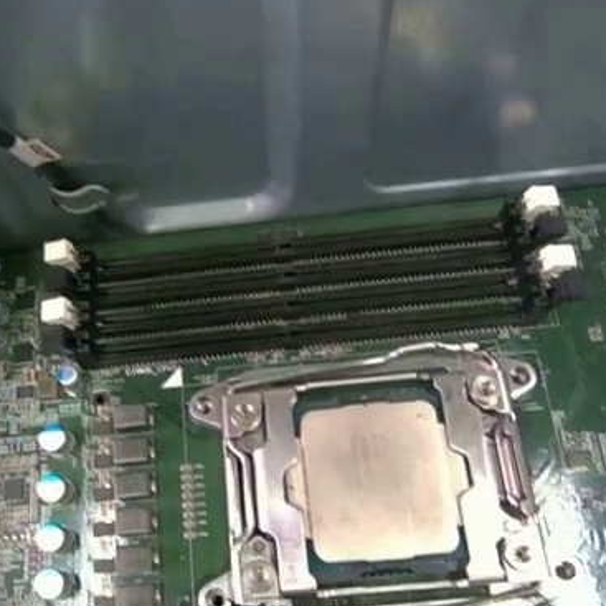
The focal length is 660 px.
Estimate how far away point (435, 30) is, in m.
0.156
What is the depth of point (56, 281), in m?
0.201
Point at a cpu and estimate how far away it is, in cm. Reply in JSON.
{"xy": [380, 479], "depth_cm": 18.1}
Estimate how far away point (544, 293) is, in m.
0.189
